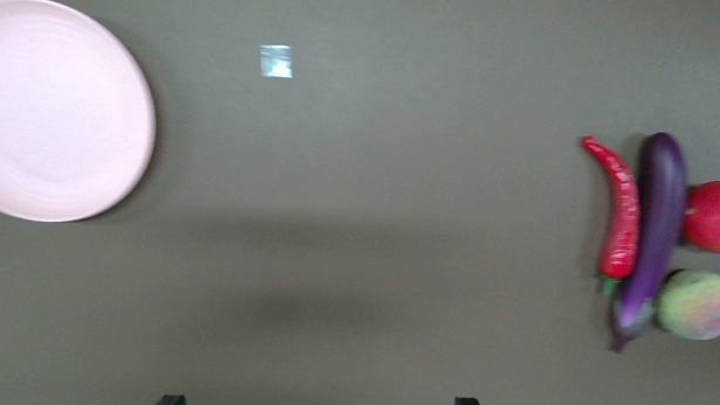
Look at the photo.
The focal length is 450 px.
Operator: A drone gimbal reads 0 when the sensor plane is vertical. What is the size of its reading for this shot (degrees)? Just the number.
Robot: 80
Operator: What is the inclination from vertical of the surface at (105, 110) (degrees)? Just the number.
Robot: 89
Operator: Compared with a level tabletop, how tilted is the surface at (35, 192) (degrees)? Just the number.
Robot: 22
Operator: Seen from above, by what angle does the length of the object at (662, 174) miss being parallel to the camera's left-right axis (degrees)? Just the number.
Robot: 85
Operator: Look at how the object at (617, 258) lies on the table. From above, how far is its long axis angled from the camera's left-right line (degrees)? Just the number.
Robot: 77
